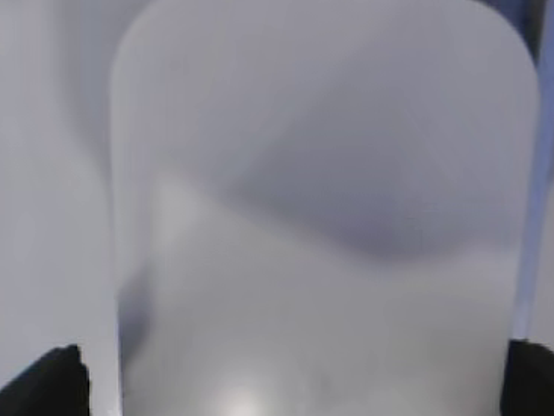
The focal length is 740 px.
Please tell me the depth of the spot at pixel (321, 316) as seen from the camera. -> approximately 113 mm
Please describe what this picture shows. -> The picture is a blurry close-up of a pale, smooth object with rounded upper corners, with shadows across its surface and dark gripper tips at the lower left and lower right edges.
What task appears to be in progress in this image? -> Possibly approaching a pale, rounded object
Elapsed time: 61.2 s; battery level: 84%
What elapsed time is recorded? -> The recorded elapsed time is 61.2 s.
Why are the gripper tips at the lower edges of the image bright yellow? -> The gripper tips are not bright yellow; they are black.
